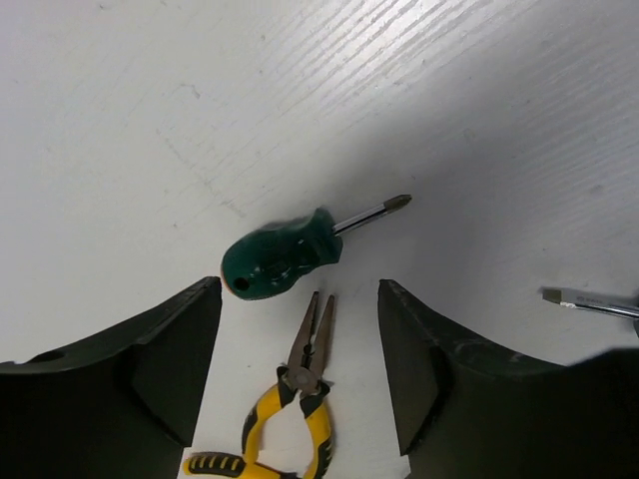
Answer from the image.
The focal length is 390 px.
Is the screwdriver seen at (265, 263) left or right of the gripper, and by how much, in centimeters?
Left: 1.6 cm.
What's the camera's distance to the screwdriver seen at (265, 263), in centimeters?
17.9 cm.
How much further along its pointing direction must the tool tip go to reach the level of the pliers seen at (301, 374), in centimeters?
0.5 cm.
